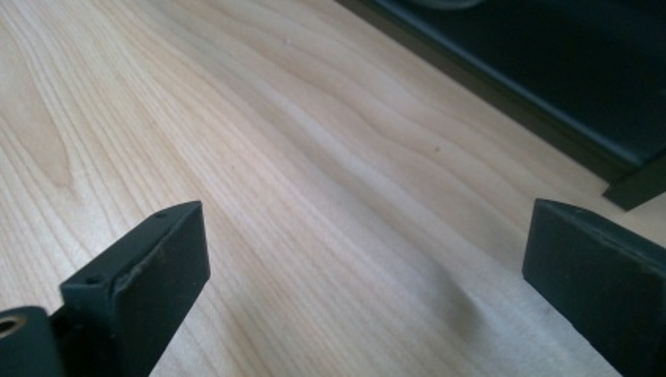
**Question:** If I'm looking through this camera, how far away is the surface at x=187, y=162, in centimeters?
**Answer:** 15.2 cm

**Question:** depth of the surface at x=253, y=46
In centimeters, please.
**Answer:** 19.1 cm

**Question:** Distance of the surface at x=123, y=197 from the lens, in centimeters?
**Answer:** 14.3 cm

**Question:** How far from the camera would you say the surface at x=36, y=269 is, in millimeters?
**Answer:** 127 mm

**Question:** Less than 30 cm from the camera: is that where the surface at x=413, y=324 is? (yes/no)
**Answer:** Yes

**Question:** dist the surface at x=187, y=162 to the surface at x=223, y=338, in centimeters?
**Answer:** 7.7 cm

